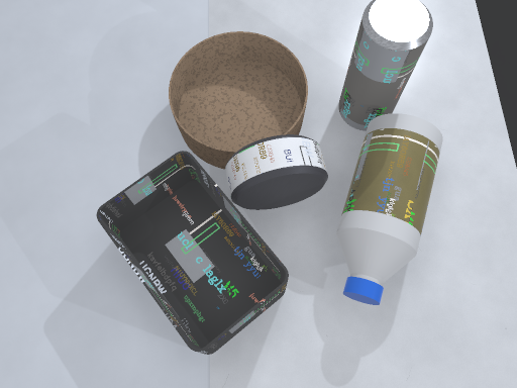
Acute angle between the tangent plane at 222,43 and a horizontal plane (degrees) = 89
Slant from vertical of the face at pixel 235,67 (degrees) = 90
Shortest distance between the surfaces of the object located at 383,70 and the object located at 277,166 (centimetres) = 5.8
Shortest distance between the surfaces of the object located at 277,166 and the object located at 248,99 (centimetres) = 0.8
